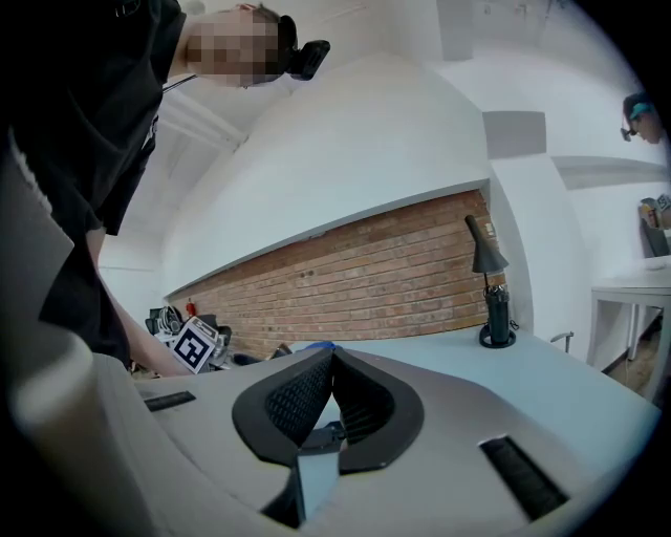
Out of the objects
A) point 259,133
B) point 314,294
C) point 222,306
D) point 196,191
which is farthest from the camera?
point 196,191

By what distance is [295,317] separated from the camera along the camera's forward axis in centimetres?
105.2

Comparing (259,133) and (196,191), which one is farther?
(196,191)

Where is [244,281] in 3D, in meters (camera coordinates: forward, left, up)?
(1.313, 0.813, -0.120)

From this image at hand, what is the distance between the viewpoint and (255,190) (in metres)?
1.121

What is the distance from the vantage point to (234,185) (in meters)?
1.281

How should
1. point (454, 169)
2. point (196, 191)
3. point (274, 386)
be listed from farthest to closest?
point (196, 191) > point (454, 169) > point (274, 386)

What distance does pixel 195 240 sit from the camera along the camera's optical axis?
5.365 ft

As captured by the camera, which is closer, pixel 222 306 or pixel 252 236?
pixel 252 236

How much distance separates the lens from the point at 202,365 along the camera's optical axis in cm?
19.2

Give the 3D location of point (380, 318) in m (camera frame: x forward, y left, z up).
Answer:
(0.814, -0.242, -0.270)

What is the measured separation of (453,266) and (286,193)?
106.6cm

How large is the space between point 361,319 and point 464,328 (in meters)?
0.543

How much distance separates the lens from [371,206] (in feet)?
2.384

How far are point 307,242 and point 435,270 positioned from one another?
0.777 m

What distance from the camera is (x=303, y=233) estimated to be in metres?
0.909

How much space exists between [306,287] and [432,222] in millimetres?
832

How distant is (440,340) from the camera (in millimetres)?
598

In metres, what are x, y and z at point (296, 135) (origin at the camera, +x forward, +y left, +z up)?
(0.979, 0.295, 1.007)

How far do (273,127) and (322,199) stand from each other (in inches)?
42.89

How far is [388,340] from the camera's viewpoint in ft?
2.530

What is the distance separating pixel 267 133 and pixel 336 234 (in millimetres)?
1241
